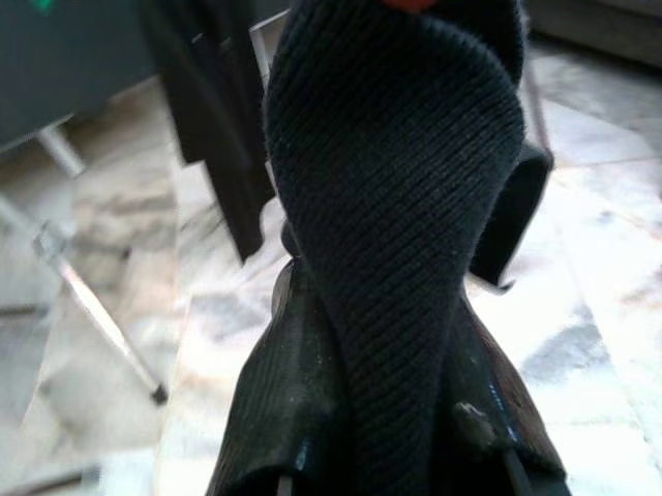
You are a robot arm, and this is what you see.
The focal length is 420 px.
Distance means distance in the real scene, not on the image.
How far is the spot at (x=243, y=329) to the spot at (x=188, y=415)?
Approx. 20 cm
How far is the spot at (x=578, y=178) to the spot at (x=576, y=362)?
Approx. 49 cm
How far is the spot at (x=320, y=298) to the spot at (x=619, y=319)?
Approx. 95 cm
